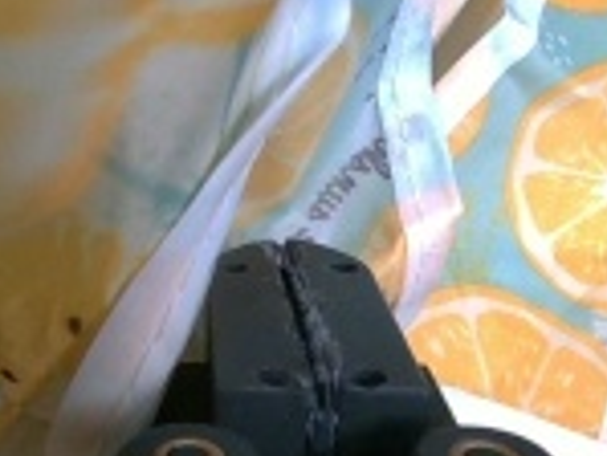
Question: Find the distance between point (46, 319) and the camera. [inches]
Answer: about 4.0 inches

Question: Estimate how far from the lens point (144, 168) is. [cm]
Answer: about 11.3 centimeters

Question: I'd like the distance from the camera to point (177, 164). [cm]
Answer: about 11.4 centimeters

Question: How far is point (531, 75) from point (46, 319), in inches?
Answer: about 4.1 inches

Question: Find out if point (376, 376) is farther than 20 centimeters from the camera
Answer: nope

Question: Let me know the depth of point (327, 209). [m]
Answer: about 0.125 meters

